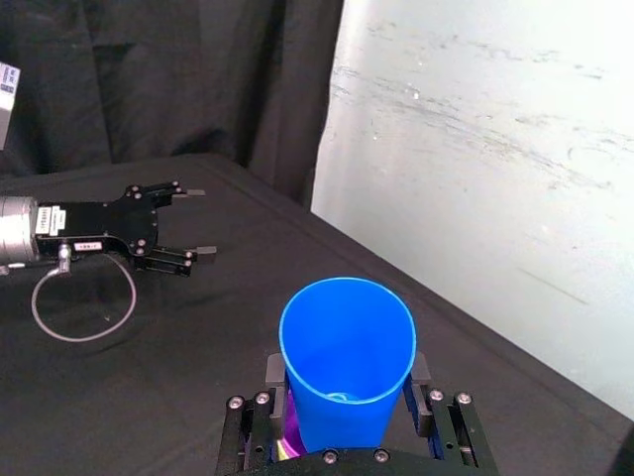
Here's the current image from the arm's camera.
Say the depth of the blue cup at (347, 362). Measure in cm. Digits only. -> 20.4
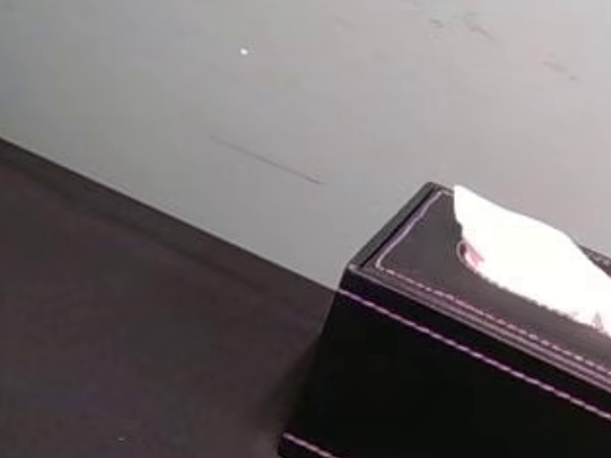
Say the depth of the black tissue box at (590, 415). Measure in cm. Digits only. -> 26.0
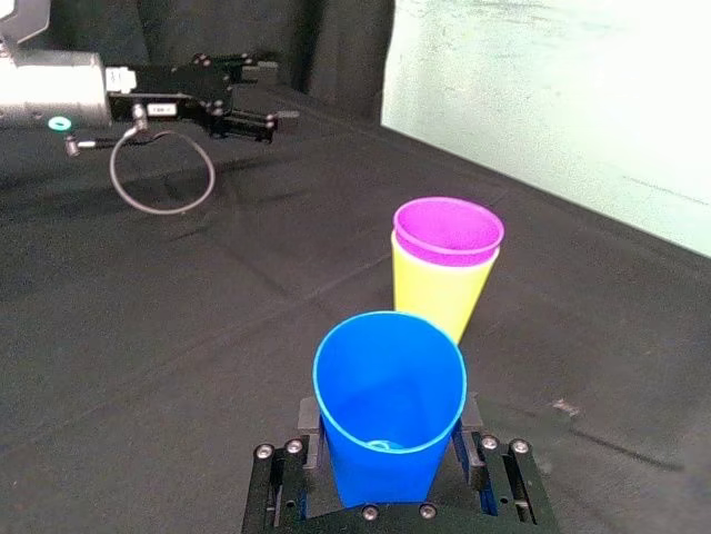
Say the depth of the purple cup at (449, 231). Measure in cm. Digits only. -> 28.9
